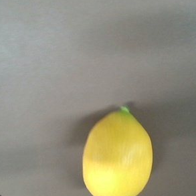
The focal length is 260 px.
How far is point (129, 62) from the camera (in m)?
0.255
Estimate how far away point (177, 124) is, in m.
0.271
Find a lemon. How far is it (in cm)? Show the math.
Pixel: (117, 157)
Edges: (91, 128), (141, 191)
Size in pixels = sqrt((141 - 91)^2 + (191 - 128)^2) = 80 px
Physical size ≈ 7.2 cm
Depth = focal length * physical size / size in pixels = 260 * 7.2 / 80 = 23.4 cm
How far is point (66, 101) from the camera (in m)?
0.266
